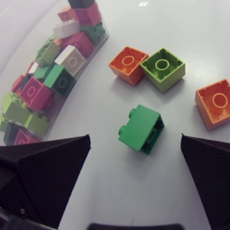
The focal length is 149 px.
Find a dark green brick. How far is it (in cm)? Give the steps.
Position in the image: (141, 127)
Opposite edges: (130, 148), (152, 110)
Apparent size = √((152 − 130)² + (148 − 110)²) = 44 px
Physical size ≈ 3.1 cm
Depth = focal length × physical size ÷ apparent size = 149 × 3.1 ÷ 44 = 10.5 cm
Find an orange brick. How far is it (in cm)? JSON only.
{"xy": [127, 63], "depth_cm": 15.8}
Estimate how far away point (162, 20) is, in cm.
20.2
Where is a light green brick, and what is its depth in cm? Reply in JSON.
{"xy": [162, 68], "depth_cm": 14.6}
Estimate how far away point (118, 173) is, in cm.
12.5
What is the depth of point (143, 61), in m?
0.146
